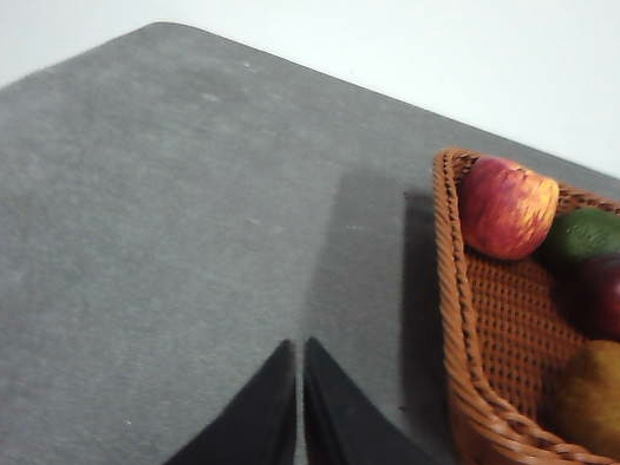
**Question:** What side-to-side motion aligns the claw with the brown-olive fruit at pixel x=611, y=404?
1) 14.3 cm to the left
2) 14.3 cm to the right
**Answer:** 2

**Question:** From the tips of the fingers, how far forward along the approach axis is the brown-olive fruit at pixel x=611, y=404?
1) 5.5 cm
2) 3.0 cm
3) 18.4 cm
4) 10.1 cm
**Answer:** 4

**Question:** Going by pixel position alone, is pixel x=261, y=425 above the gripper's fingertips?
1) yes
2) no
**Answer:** 2

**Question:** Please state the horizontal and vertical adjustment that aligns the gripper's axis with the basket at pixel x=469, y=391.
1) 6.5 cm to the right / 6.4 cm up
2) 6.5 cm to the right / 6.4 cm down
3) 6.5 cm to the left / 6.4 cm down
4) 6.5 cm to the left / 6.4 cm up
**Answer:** 2

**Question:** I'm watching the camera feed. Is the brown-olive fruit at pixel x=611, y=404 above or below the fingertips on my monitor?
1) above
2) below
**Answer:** 2

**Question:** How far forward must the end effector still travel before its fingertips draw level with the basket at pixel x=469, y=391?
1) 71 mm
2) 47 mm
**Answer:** 1

